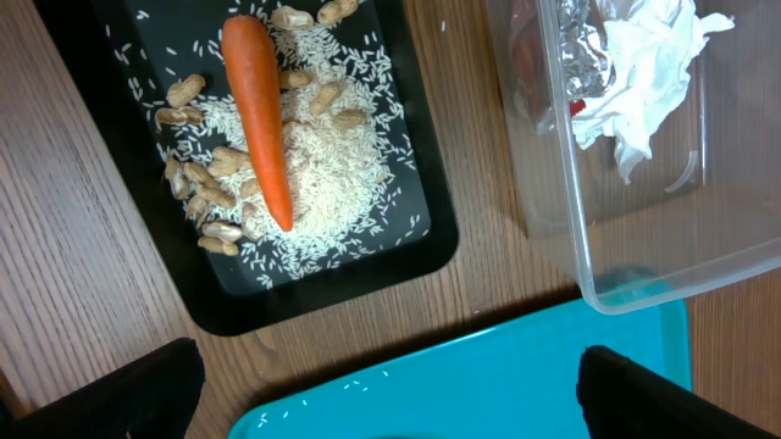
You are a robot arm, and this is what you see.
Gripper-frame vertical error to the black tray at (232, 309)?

11.4 cm down

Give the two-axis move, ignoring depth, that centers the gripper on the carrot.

8.3 cm to the left, 6.2 cm up

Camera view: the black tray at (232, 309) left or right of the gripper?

Left

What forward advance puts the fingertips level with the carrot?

About 17.8 cm

